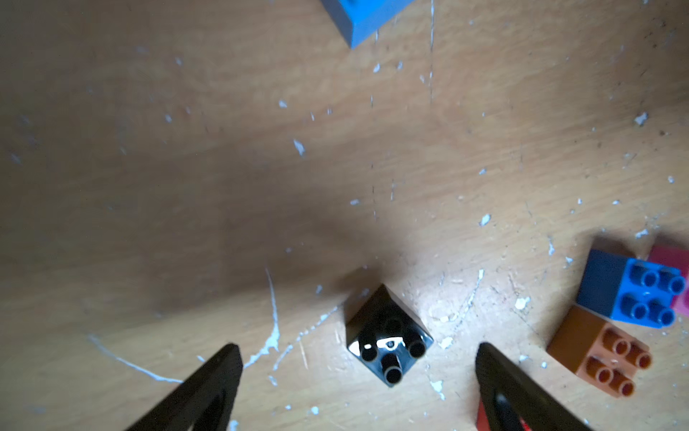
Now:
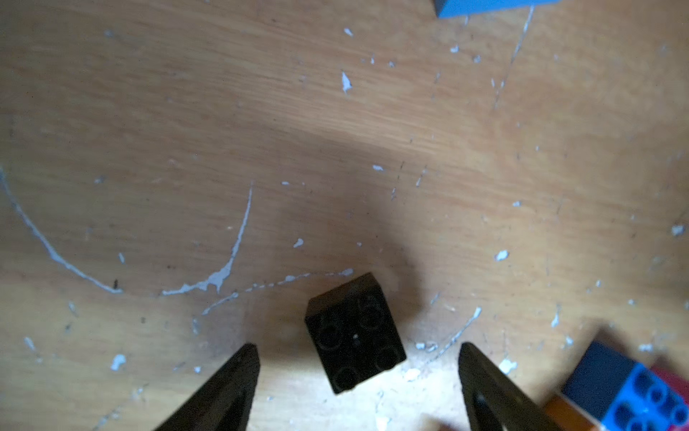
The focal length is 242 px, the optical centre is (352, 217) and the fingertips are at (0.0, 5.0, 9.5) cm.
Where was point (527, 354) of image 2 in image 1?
[536, 286]
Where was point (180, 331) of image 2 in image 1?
[264, 387]
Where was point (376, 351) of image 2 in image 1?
[407, 347]
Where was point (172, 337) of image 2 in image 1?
[261, 393]
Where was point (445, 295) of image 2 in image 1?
[450, 272]
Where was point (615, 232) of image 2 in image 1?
[581, 150]
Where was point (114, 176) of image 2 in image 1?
[167, 307]
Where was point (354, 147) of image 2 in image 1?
[328, 195]
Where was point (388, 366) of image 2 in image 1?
[421, 354]
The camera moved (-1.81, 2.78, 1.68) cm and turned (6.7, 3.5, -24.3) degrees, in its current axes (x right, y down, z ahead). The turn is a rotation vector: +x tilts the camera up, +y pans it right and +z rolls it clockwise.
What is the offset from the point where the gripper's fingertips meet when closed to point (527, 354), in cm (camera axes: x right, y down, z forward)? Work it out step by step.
Match in image 1: (536, 286)
Lens distortion: small
With the camera's turn undone = (536, 286) rotated by (-6.7, -3.5, 24.3) degrees = (473, 383)
Shift in x = 473 - 527 = -54 px
Pixels from centre = 473 - 352 = 121 px
Depth = (focal length * move right - pixels from centre * move ahead) / shift = (242 * (-1.81) - 121 * 1.68) / (-54) = (-438.02 - 203.28) / (-54) = -641.3 / (-54) = 11.9 cm
Right of the camera ~ 8.6 cm
Down from the camera ~ 6.3 cm
Offset = (right, down, depth) - fingertips = (8.6, 6.3, 11.9) - (0.0, 5.0, 9.5) = (8.6, 1.3, 2.4) cm
Would closing now pinch that exact spot? no
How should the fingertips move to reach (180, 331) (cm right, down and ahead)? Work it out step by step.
Match in image 1: (264, 387)
Lens distortion: small, but non-square pixels can throw off triangulation
Depth by eye ~ 10.4 cm
Right of the camera ~ -7.4 cm
Down from the camera ~ 4.6 cm
Offset = (right, down, depth) - fingertips = (-7.4, 4.6, 10.4) - (0.0, 5.0, 9.5) = (-7.4, -0.4, 0.9) cm
Would closing now pinch that exact spot? no
